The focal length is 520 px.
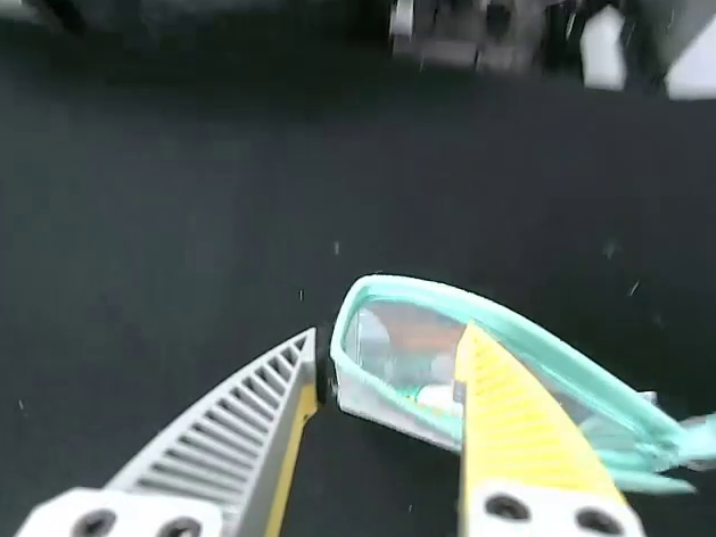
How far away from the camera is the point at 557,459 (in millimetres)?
92

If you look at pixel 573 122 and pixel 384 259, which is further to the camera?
pixel 573 122

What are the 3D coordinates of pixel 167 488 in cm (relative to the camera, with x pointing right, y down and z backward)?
(-3.1, 3.5, -8.3)

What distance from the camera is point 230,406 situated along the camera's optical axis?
0.346 ft

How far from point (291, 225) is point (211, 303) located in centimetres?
9.3

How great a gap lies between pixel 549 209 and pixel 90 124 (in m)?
0.416

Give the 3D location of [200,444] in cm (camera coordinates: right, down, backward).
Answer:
(-2.8, 3.2, -9.4)

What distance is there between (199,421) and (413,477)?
29.2cm

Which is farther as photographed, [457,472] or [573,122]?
[573,122]

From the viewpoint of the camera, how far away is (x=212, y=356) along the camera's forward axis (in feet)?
1.252

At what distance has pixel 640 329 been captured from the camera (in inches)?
16.67

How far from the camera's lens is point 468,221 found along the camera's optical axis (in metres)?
0.452

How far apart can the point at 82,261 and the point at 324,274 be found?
0.191 metres

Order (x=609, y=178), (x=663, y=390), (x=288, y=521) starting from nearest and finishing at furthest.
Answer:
(x=288, y=521), (x=663, y=390), (x=609, y=178)

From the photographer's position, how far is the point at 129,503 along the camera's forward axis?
0.075m

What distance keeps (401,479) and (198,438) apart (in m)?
0.293

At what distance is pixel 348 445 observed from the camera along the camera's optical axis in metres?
0.364

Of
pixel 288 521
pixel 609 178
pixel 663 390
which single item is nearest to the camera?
pixel 288 521

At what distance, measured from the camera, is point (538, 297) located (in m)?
0.427

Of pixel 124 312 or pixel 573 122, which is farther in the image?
pixel 573 122

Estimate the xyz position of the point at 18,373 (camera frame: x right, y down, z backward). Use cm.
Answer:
(-24.0, 7.5, -36.4)

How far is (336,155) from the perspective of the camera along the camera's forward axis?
46.9 centimetres

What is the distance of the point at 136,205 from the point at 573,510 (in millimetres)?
423
